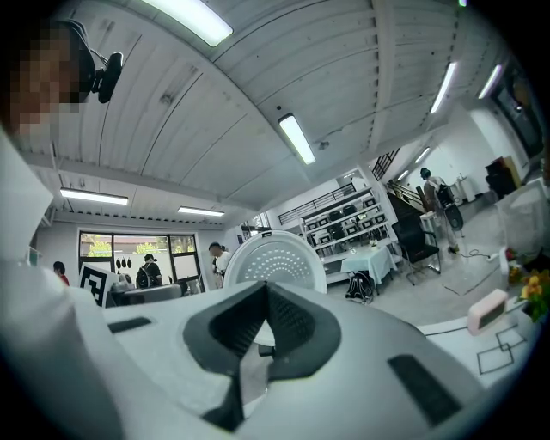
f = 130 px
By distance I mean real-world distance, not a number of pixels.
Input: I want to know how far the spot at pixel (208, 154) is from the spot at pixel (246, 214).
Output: 273.8 cm
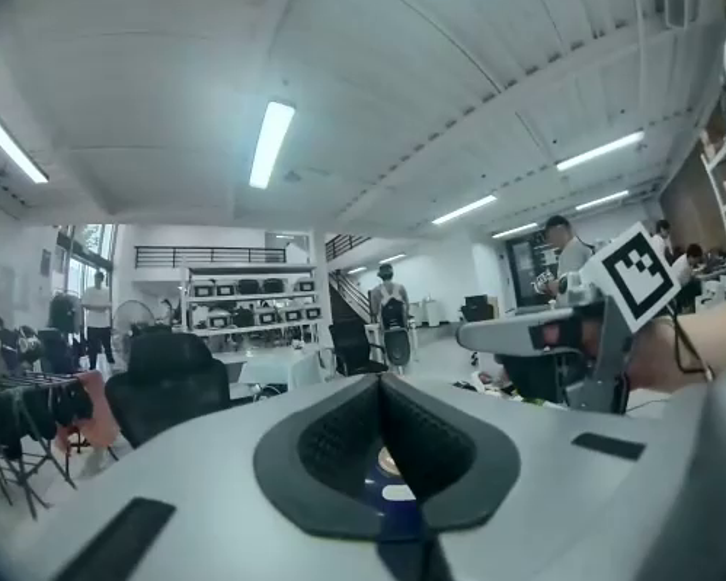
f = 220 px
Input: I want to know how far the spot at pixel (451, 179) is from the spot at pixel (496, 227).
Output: 282.8 cm
